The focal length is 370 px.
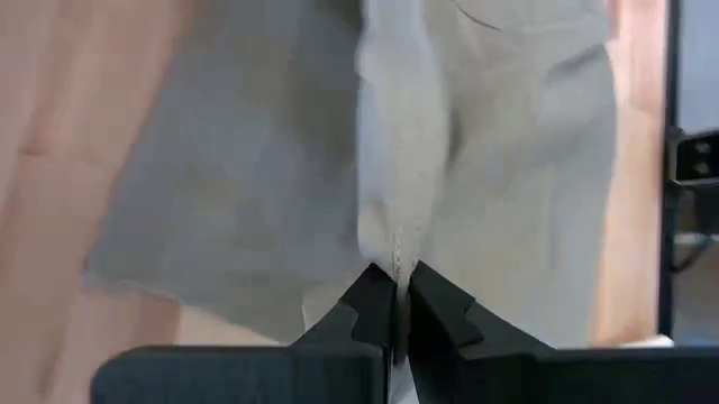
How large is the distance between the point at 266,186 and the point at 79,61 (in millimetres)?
125

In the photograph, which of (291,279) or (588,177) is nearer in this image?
(291,279)

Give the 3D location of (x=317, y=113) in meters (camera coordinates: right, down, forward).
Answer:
(-0.029, -0.059, 0.234)

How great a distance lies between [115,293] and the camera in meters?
0.20

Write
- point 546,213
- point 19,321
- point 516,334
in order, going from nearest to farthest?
point 516,334, point 19,321, point 546,213

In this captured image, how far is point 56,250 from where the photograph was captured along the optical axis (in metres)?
0.19

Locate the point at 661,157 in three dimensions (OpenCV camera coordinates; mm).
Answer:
(279, -45, 336)

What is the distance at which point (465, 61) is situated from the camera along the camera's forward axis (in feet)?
0.88

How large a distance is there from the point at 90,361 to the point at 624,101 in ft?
1.46

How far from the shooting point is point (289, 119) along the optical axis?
0.23 metres

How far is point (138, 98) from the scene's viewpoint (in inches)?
8.32

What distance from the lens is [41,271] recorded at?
0.19m

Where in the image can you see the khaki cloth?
(396, 242)

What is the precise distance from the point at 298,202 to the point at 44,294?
0.14 metres

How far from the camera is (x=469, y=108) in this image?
10.41 inches

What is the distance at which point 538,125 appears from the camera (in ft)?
0.92

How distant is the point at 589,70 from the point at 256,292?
0.32 meters

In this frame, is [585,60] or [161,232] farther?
[585,60]
